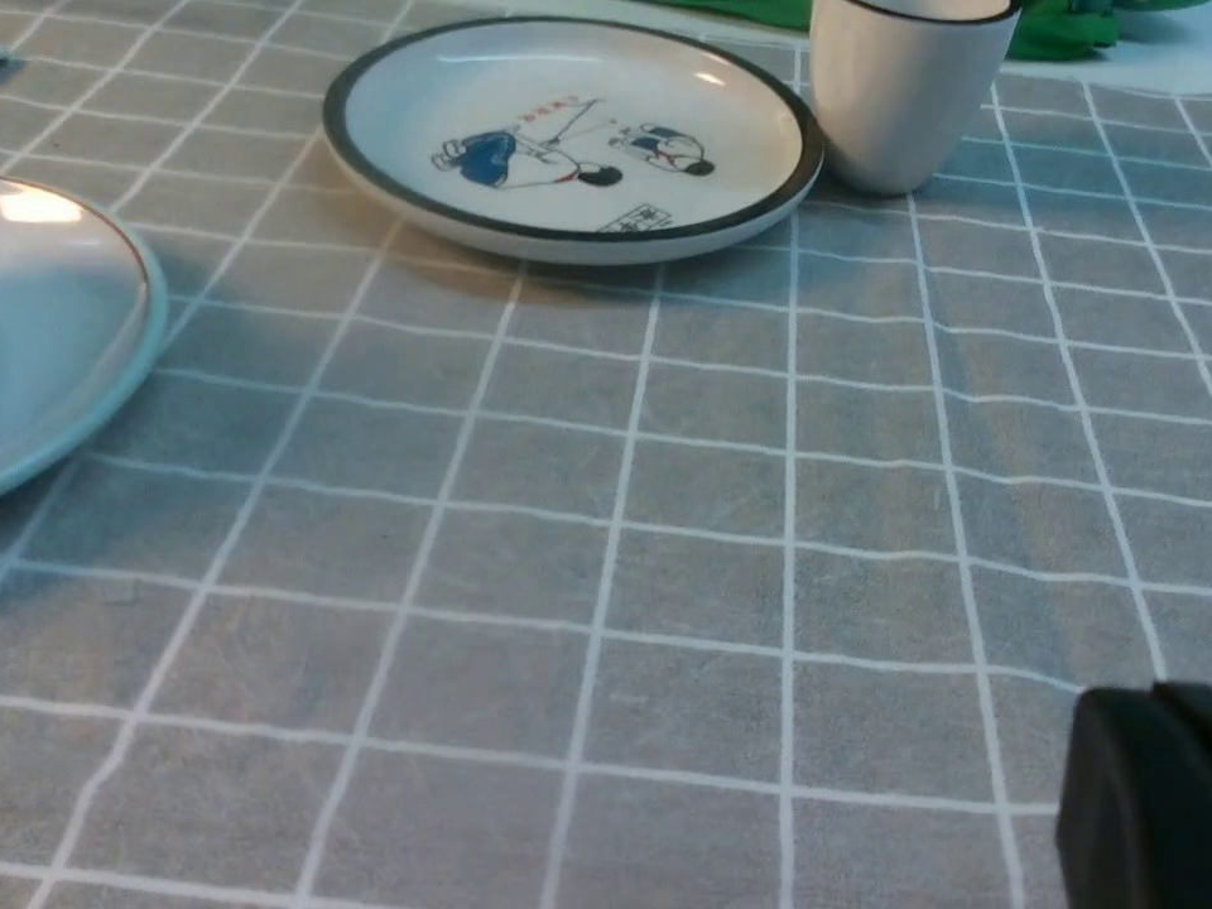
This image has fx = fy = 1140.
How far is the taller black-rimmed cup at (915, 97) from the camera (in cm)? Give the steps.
True size ≈ 6.6 cm
Edges: (814, 97), (985, 97)
Apparent size = 985 - 814 = 171 px
Distance = focal length × true size / apparent size = 1140 × 6.6 / 171 = 44.0 cm
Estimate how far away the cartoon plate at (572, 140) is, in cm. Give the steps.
True size ≈ 18.6 cm
Edges: (324, 116), (820, 166)
Apparent size = √((820 - 324)² + (166 - 116)²) = 499 px
Distance = focal length × true size / apparent size = 1140 × 18.6 / 499 = 42.5 cm
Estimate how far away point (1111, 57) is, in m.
0.62
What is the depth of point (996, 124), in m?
0.54
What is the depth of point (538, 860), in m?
0.24
